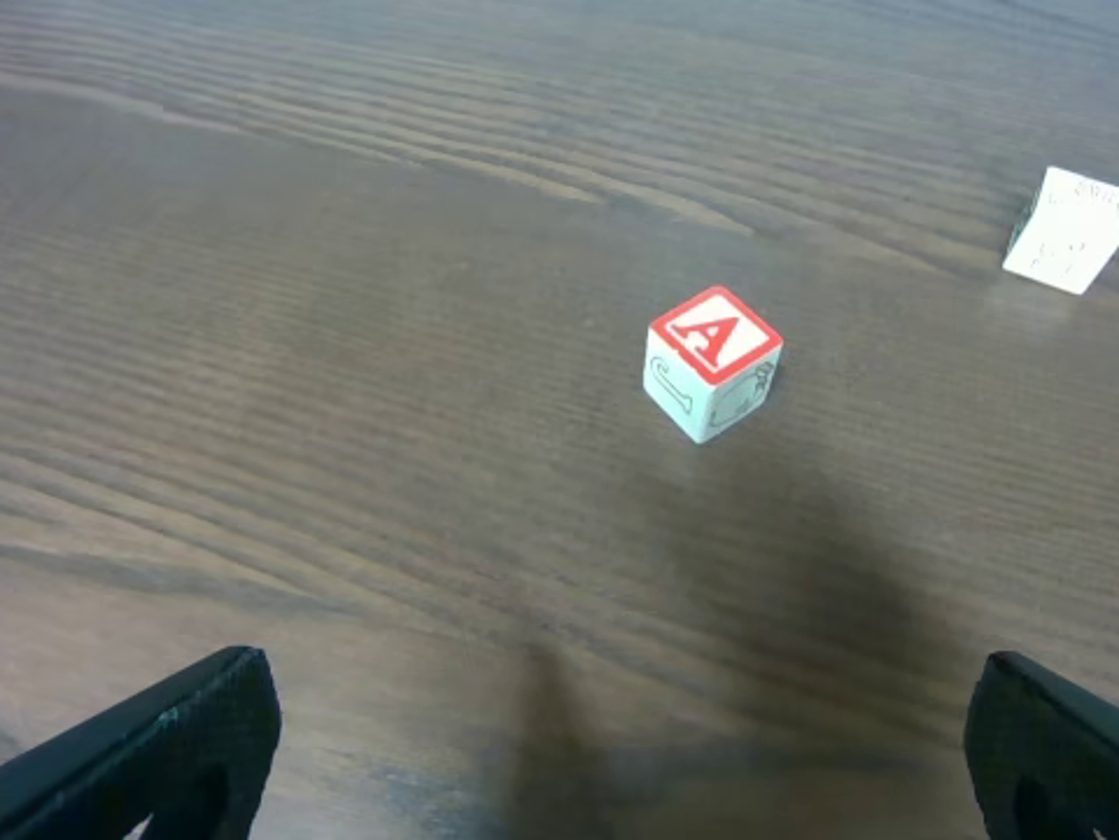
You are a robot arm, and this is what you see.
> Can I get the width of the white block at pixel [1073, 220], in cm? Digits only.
3.2
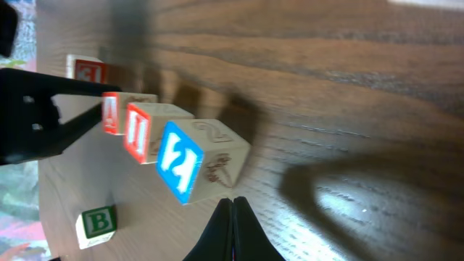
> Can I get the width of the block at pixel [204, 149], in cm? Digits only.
4.1
